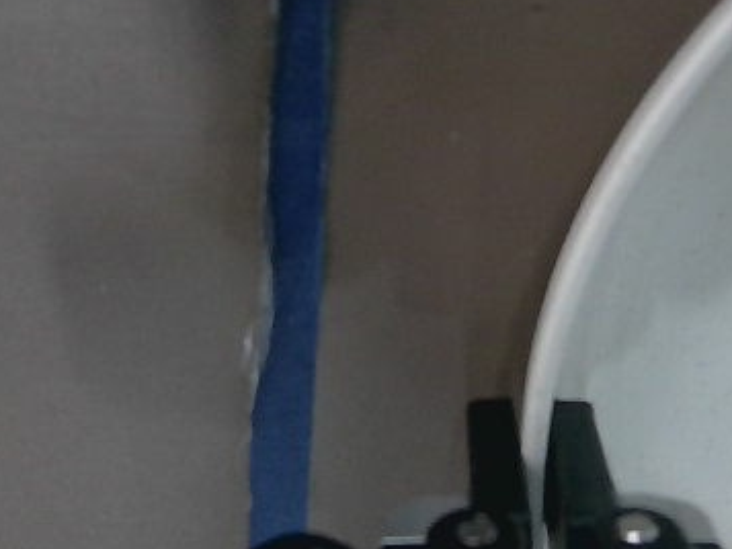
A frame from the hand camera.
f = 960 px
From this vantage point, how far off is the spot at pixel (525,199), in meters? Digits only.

0.147

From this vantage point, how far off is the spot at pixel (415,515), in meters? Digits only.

0.135

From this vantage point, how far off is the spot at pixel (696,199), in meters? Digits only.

0.141

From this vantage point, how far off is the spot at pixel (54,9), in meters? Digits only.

0.124

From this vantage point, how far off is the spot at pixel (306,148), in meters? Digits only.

0.138

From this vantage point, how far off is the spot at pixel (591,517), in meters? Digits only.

0.119

